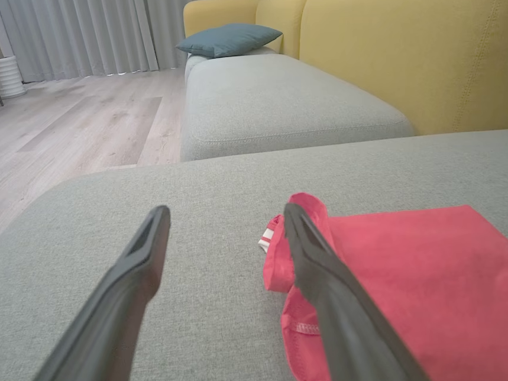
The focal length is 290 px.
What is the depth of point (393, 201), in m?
0.320
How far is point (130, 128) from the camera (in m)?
1.749
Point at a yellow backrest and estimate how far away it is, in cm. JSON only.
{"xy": [463, 38], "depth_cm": 56.4}
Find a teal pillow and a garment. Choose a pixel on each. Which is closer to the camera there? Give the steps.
Teal pillow: pixel (223, 41), depth ≈ 156.9 cm
Garment: pixel (494, 330), depth ≈ 17.1 cm
Compare the depths: 17.1 < 156.9
Closer to the camera: garment
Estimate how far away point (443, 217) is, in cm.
25.9
